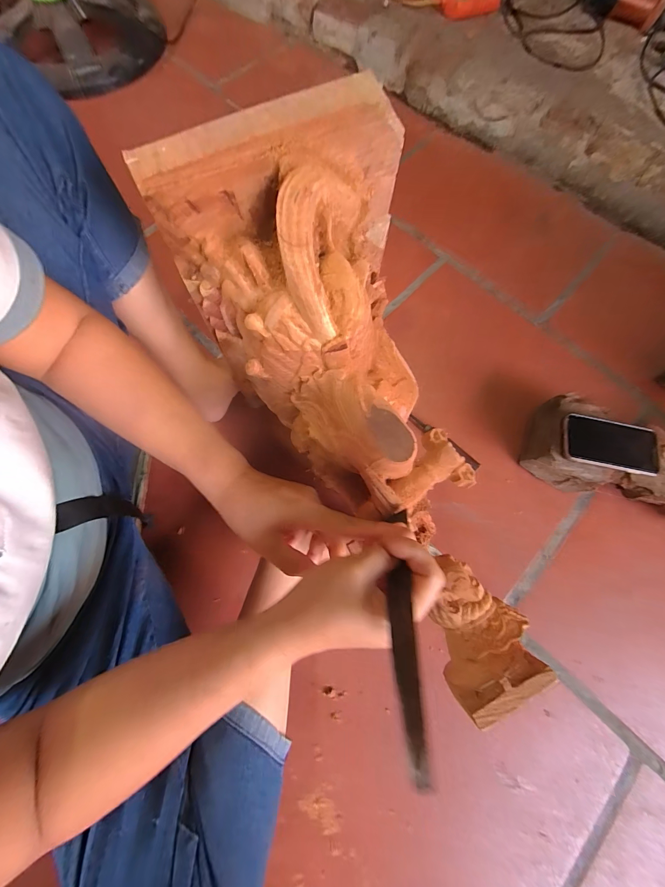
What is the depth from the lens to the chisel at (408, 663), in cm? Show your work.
Edge pixels: (397, 561), (420, 791)
True size across the view ≈ 14.8 cm
Size in pixels = √((420 - 397)² + (791 - 561)²) = 231 px
Focal length ≈ 330 px
Depth = focal length · true size / size in pixels = 330 · 14.8 / 231 = 21.1 cm
